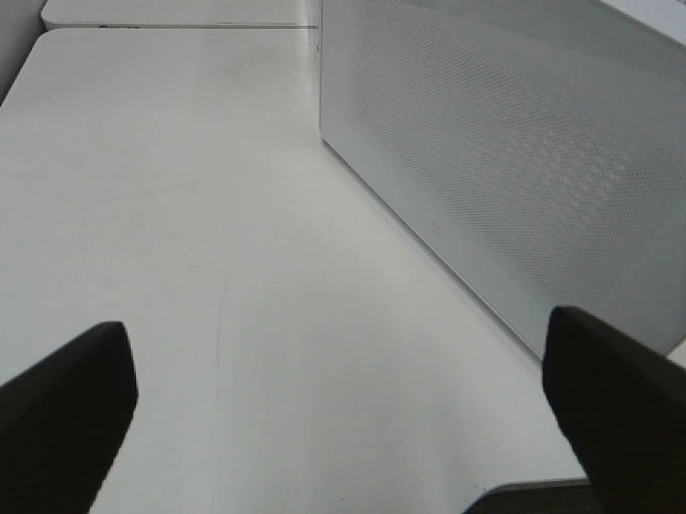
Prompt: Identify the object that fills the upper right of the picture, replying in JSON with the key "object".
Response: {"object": "grey perforated panel"}

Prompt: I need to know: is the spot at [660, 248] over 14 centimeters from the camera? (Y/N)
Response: Y.

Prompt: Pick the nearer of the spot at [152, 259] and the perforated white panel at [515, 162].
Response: The perforated white panel at [515, 162].

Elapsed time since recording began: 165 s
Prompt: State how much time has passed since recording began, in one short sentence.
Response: 165 seconds have passed since recording began.

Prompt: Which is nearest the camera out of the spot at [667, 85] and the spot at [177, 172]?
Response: The spot at [667, 85].

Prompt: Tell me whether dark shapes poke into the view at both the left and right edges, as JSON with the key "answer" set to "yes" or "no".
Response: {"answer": "yes"}

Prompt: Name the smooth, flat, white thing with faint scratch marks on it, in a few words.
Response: a white work surface

